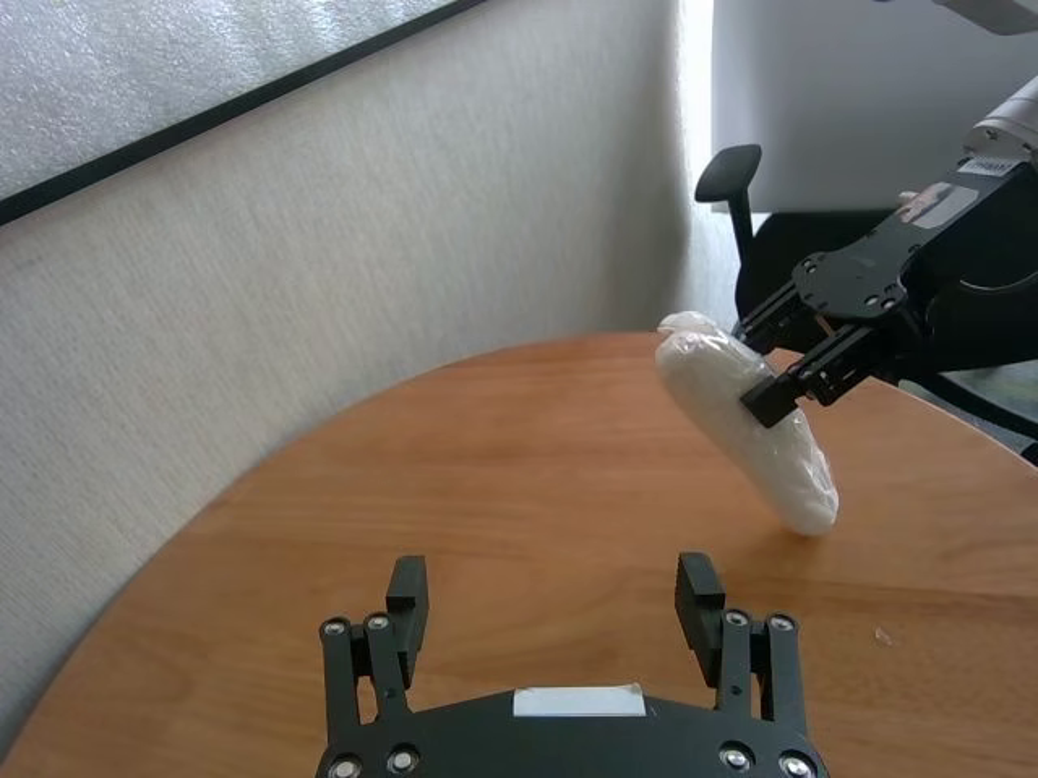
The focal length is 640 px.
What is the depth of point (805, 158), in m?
1.126
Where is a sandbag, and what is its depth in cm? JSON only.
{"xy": [748, 420], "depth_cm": 30.1}
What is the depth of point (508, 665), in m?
0.325
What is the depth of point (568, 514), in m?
0.395
